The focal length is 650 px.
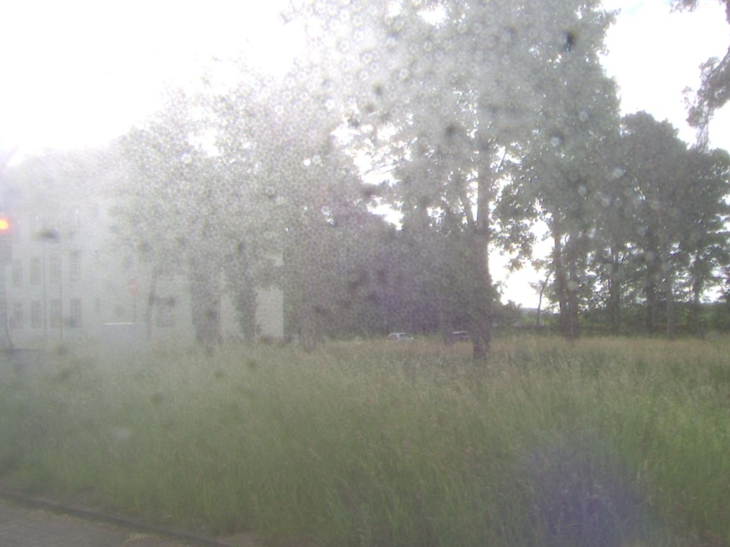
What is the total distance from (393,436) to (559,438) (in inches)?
48.1

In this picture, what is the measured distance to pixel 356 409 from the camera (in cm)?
481

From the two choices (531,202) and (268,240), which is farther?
(268,240)

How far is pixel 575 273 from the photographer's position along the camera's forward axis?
4569 cm

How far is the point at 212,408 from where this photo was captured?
579cm

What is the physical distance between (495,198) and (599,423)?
1727cm

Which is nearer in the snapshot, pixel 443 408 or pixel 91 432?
pixel 443 408

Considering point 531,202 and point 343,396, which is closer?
point 343,396

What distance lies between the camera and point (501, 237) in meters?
22.7

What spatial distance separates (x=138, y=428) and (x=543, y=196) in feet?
49.2

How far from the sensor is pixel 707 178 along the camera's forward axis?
753cm

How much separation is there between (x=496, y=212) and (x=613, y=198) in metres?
30.6

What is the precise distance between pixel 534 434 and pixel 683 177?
16.0 ft

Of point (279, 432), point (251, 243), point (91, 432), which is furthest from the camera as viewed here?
point (251, 243)

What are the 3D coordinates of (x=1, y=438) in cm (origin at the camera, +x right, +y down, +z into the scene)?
(-363, 162, 706)

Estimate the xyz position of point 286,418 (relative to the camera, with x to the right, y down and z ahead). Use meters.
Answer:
(-0.62, 1.12, 5.35)

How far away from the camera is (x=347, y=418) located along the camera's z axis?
5.16 metres

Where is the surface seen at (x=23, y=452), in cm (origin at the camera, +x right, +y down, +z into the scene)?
(-329, 169, 674)

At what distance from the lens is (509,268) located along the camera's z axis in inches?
893

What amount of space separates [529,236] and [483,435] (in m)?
17.1

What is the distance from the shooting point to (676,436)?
3756 millimetres

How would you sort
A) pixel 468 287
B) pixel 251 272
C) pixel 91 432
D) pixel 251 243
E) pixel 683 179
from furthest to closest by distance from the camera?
pixel 251 272
pixel 251 243
pixel 468 287
pixel 683 179
pixel 91 432

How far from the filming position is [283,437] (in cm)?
546
